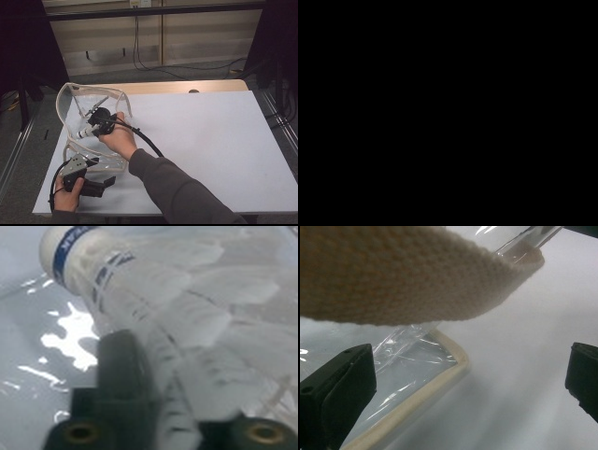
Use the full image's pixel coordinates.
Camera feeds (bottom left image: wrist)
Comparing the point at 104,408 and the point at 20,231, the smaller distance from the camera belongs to the point at 104,408.
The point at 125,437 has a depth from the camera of 0.077 m.
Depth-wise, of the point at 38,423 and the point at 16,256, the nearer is the point at 38,423.
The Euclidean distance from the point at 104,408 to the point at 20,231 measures 0.205 m.
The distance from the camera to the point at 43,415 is 0.202 m.
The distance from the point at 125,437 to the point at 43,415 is 0.135 m.
